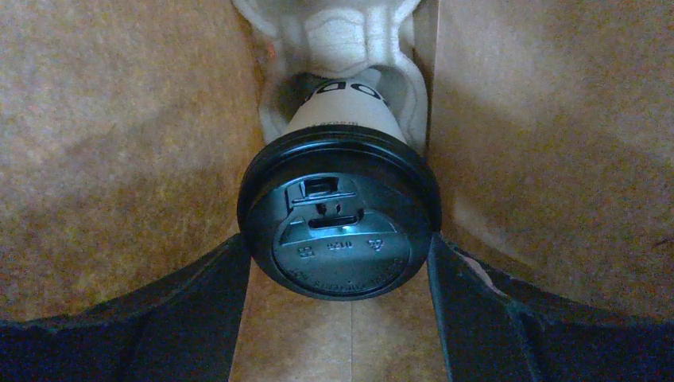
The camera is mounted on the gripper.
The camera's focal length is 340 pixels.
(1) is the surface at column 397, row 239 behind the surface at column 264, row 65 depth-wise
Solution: nope
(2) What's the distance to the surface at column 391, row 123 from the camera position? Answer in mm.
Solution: approximately 175 mm
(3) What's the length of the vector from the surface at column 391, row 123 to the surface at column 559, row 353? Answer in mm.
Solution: approximately 153 mm
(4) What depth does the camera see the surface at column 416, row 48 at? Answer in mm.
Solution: approximately 226 mm
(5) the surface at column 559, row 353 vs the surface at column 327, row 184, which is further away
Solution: the surface at column 327, row 184
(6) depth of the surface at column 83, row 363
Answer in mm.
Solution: approximately 30 mm
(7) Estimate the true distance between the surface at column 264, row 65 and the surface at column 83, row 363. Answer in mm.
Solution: approximately 230 mm
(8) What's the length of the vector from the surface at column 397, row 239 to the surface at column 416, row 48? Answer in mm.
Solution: approximately 150 mm
